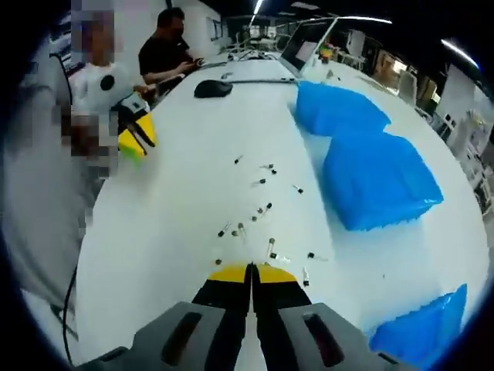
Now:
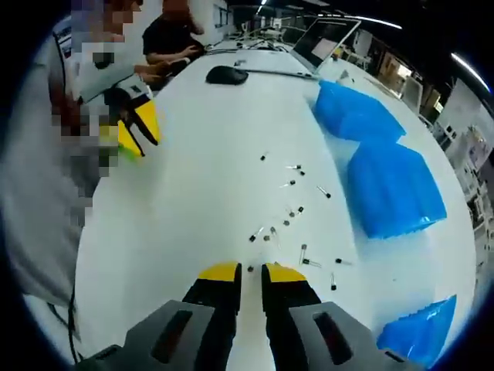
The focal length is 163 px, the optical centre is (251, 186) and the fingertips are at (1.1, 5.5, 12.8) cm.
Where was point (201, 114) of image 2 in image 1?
[188, 126]
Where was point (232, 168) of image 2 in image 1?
[209, 172]
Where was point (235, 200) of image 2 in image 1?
[208, 200]
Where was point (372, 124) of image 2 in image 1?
[354, 117]
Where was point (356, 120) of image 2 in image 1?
[334, 116]
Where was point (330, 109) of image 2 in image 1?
[306, 108]
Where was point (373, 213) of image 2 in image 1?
[351, 205]
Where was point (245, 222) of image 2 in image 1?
[215, 220]
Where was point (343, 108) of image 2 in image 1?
[319, 105]
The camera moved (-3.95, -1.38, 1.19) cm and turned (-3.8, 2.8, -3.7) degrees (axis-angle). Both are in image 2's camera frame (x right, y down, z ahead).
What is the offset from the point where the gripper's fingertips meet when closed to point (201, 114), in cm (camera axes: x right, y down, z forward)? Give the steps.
Same point in image 1: (188, 126)
Lens distortion: too large to triangulate
Depth ≈ 23.8 cm
Right of the camera ≈ -8.1 cm
Down from the camera ≈ -11.7 cm
Offset = (right, down, depth) − fingertips = (-8.1, -11.7, 23.8) − (1.1, 5.5, 12.8) = (-9.2, -17.2, 11.0) cm
Between the fingers? no
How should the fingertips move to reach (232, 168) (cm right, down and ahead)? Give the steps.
Same point in image 1: (209, 172)
Lens distortion: small
With the camera's turn undone = (209, 172) rotated by (3.8, -2.8, 3.7) degrees = (201, 158)
Shift in x = 201 − 232 = -31 px
Pixels from centre = 201 − 251 = -50 px
Depth = (focal length × move right − pixels from centre × move ahead) / shift = (163 × (-3.95) − (-50) × 1.19) / (-31) = (-643.85 − (-59.5)) / (-31) = -584.35 / (-31) = 18.9 cm
Right of the camera = (x − centre x) × depth / focal length = (232 − 251) × 18.9 / 163 = -2.2 cm
Down from the camera = (y − centre y) × depth / focal length = (168 − 186) × 18.9 / 163 = -2.1 cm
Offset = (right, down, depth) − fingertips = (-2.2, -2.1, 18.9) − (1.1, 5.5, 12.8) = (-3.3, -7.6, 6.1) cm
Between the fingers? no
